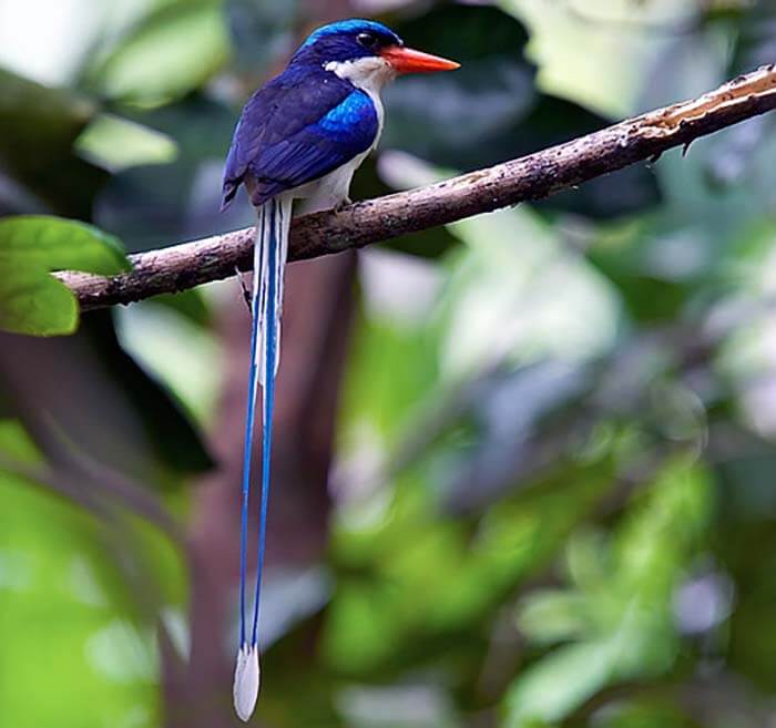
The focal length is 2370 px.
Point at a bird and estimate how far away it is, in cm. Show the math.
Location: (277, 174)
Endpoints: (238, 711), (338, 24)
Apparent size = √((338 − 238)² + (711 − 24)²) = 694 px
Actual size ≈ 32.5 cm
Distance from the camera = focal length × actual size ÷ apparent size = 2370 × 32.5 ÷ 694 = 111.0 cm
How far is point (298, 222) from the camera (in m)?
1.087
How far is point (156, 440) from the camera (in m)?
1.285
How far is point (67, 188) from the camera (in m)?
1.271
